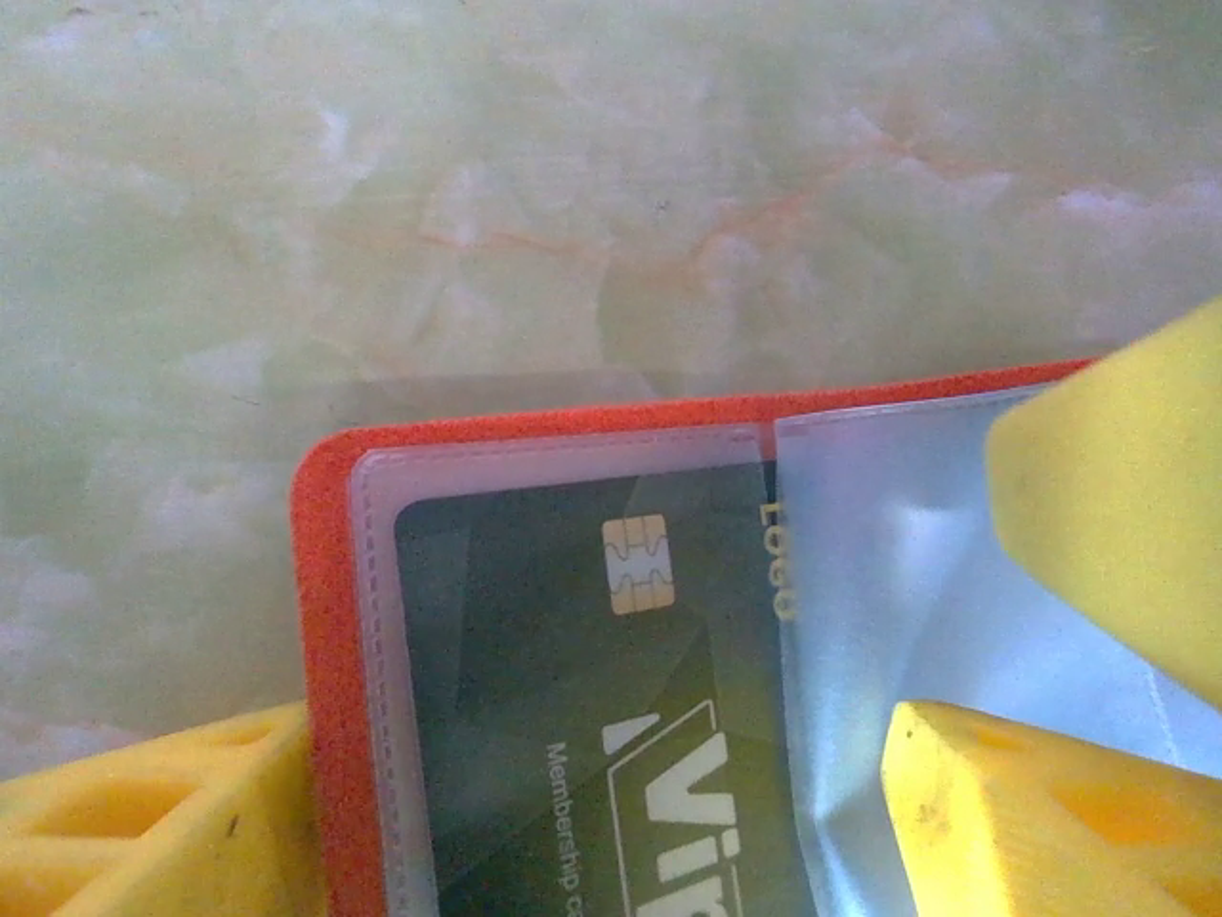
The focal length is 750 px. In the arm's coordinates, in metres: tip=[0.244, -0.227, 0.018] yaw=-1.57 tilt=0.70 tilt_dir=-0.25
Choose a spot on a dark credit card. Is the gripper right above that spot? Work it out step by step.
Dark credit card: pixel (575, 688)
Going straight down, the gripper lands at: (619, 692)
Gap right in the image ≈ -0.007 m
Gap up in the image ≈ 0.002 m
Image right, in the arm's axes = (cos(yaw), sin(yaw)) = (cos(-1.57), sin(-1.57)) = (0.001, -1.000)
Image up, in the arm's axes = (-sin(yaw), cos(yaw)) = (1.000, 0.001)
Move = gap right * image right + gap up * image up = -0.007 * (0.001, -1.000) + 0.002 * (1.000, 0.001) = (0.002, 0.007) m
Target = tip + move = (0.244, -0.227) + (0.002, 0.007) = (0.246, -0.220) m
Distance to move = sqrt(0.002^2 + 0.007^2) = 0.007 m
Lined up (within 0.02 m)? 0.007 < 0.02, so yes
